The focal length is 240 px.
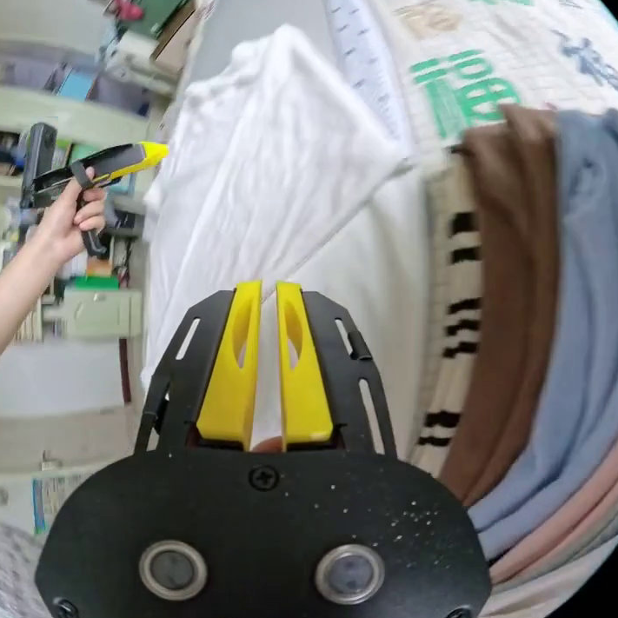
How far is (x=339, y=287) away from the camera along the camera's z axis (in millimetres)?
214

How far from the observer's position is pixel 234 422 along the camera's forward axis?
6.1 cm

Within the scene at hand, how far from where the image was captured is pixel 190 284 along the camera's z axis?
0.340m

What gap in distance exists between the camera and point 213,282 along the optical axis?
1.006 feet

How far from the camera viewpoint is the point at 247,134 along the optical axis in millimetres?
275

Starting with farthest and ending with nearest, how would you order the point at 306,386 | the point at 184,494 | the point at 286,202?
the point at 286,202
the point at 306,386
the point at 184,494

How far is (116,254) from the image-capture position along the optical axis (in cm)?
191.6

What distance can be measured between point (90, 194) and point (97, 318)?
6.452 ft

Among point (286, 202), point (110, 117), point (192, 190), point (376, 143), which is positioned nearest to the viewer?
point (376, 143)

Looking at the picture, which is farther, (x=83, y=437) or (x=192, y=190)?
(x=83, y=437)

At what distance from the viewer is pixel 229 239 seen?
11.27 inches

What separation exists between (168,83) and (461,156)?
2.037m

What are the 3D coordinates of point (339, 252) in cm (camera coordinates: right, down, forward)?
(2.7, -4.9, 21.0)

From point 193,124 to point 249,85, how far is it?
16.1 cm

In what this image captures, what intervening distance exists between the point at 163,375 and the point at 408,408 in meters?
0.189

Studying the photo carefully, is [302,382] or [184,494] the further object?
[302,382]

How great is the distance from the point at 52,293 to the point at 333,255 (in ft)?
7.207

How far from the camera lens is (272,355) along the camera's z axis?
0.263 m

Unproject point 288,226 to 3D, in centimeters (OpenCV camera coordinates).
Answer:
(-2.0, -8.3, 23.6)

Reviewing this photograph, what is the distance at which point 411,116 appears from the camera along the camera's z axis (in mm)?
173

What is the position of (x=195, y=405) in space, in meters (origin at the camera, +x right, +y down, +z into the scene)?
(-0.032, 0.028, 0.062)

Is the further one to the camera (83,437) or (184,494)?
(83,437)

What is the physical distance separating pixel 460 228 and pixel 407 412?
14.7 centimetres
